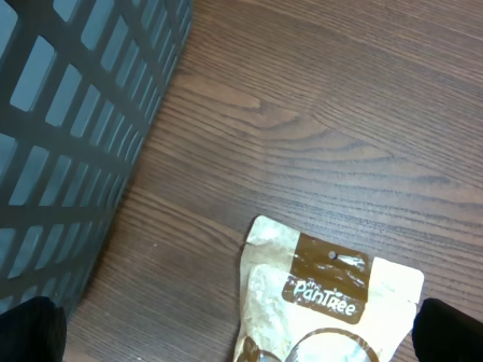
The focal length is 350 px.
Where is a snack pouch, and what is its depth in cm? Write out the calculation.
Pixel: (329, 297)
Edge pixels: (240, 301), (401, 341)
Span in the image = √((401 - 240)² + (341 - 301)²) = 166 px
Physical span ≈ 14.4 cm
Distance from the camera = focal length × physical span / span in the image = 350 × 14.4 / 166 = 30.4 cm
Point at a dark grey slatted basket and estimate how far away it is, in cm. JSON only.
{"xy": [26, 80], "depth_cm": 12.3}
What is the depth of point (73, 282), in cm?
26.2
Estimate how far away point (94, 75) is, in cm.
16.9
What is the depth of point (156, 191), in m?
0.332
